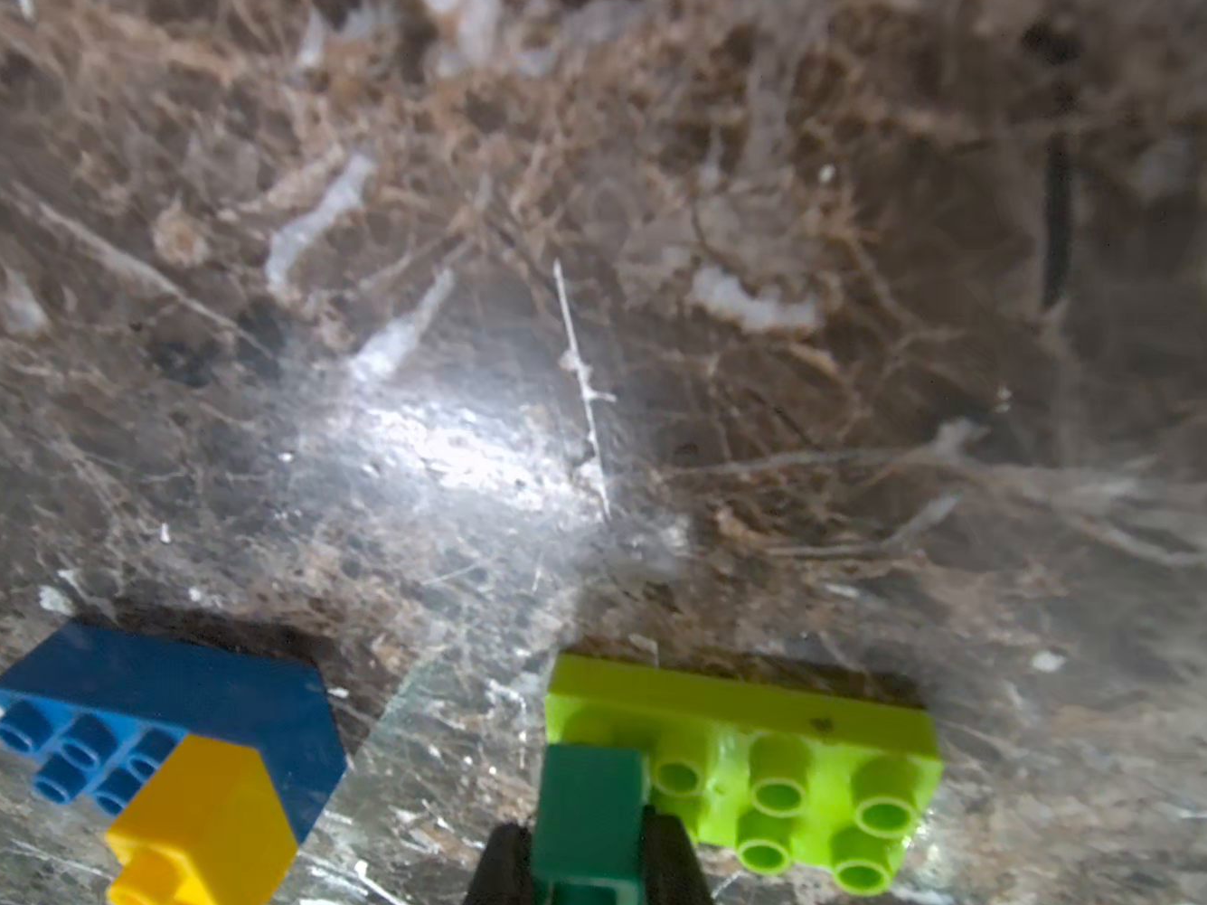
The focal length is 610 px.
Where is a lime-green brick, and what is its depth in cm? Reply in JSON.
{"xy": [790, 777], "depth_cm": 9.4}
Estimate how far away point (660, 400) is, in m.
0.084
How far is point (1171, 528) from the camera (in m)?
0.078
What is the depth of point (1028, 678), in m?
0.094
